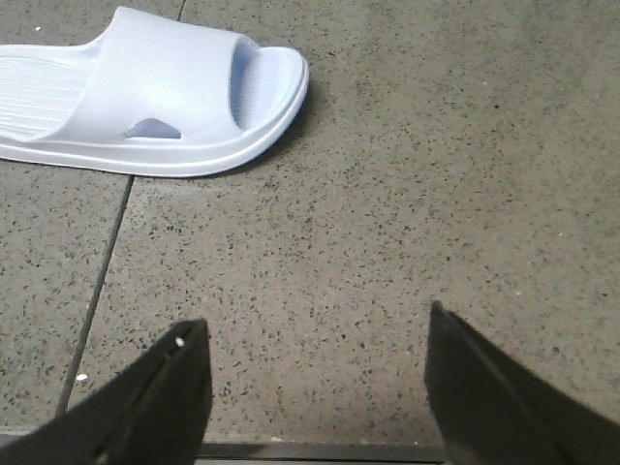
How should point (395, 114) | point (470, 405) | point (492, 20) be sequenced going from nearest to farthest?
1. point (470, 405)
2. point (395, 114)
3. point (492, 20)

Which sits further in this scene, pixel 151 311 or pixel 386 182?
pixel 386 182

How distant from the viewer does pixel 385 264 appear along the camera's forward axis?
260mm

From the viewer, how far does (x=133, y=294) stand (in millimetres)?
250

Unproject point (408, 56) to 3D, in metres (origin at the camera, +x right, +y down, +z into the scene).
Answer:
(0.076, -0.123, 0.360)

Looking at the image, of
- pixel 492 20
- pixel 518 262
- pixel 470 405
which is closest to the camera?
pixel 470 405

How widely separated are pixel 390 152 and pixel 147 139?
0.487ft

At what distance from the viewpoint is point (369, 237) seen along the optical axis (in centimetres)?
26.9

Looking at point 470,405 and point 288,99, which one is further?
point 288,99

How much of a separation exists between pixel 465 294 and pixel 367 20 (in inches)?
9.56

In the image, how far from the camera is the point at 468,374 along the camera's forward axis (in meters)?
0.089

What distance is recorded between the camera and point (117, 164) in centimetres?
28.7

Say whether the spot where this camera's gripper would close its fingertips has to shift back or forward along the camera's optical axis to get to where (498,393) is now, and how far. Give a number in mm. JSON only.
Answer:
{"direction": "back", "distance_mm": 39}

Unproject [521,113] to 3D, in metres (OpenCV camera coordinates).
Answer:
(0.145, -0.073, 0.326)

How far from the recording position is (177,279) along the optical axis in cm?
25.5

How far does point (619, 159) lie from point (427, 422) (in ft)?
0.693

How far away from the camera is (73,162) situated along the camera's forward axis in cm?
29.1

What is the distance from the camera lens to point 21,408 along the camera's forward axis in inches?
8.58

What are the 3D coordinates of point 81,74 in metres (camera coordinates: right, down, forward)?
(-0.147, -0.096, 0.314)

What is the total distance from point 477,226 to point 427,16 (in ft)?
0.668

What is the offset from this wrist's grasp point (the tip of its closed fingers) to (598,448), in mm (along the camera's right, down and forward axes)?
(35, -3, -55)

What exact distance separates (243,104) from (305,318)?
0.461ft

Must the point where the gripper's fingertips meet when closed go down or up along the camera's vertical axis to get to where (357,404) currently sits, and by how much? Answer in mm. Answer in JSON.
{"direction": "down", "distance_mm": 52}

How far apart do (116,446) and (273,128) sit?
23.7 cm

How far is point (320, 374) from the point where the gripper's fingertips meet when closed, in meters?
0.117

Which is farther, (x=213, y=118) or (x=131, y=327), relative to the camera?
(x=213, y=118)

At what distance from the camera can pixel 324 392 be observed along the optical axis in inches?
8.75
